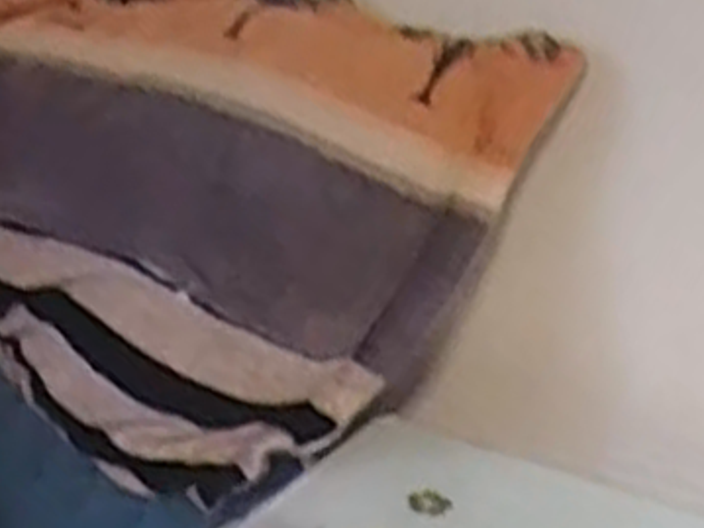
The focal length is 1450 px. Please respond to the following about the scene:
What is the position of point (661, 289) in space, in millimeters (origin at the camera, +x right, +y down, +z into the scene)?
(190, 16, 908)

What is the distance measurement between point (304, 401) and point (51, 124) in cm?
24.3

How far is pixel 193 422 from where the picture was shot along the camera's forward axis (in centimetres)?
87.8

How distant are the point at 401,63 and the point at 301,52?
6.1 cm

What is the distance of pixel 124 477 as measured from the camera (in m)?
0.894

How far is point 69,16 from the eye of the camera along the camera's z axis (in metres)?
0.983

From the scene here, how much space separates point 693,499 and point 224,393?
294mm

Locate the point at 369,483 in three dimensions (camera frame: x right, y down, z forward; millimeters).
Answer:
(11, 134, 879)

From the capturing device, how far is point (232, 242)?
842mm

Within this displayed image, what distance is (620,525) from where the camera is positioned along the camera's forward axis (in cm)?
82.3

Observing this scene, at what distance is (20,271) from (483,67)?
317 millimetres

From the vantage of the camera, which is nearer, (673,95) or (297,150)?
(297,150)

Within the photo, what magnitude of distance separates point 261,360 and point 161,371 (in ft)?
0.210

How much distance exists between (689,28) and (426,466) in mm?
315

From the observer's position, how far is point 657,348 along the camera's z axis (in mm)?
916

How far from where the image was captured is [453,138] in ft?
2.803

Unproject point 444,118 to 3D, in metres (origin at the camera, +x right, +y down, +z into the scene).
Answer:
(0.053, -0.084, 0.851)

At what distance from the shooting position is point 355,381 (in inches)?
34.93

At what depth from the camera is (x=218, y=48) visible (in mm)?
892
